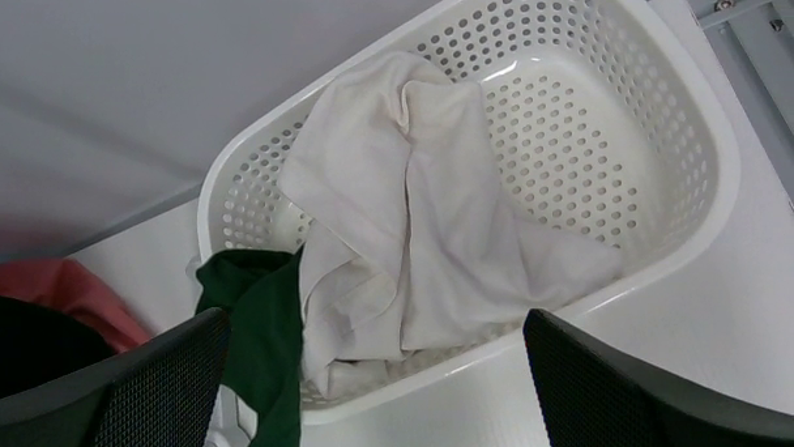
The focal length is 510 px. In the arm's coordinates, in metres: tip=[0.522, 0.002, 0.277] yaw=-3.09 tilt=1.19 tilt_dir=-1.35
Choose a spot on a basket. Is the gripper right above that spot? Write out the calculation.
Basket: pixel (696, 111)
Where the gripper would land: (497, 353)
Gap right in the picture ≈ 0.124 m
Gap up in the picture ≈ 0.137 m
Picture right, in the arm's axes = (cos(yaw), sin(yaw)) = (cos(-3.09), sin(-3.09)) = (-0.999, -0.052)
Picture up, in the arm's axes = (-sin(yaw), cos(yaw)) = (0.052, -0.999)
Move = gap right × picture right + gap up × picture up = 0.124 × (-0.999, -0.052) + 0.137 × (0.052, -0.999) = (-0.117, -0.143) m
New position = tip + move = (0.522, 0.002) + (-0.117, -0.143) = (0.405, -0.141) m
Length of the move = √((-0.117)² + (-0.143)²) = 0.185 m
Lined up (within 0.02 m)? 0.185 ≥ 0.02, so no
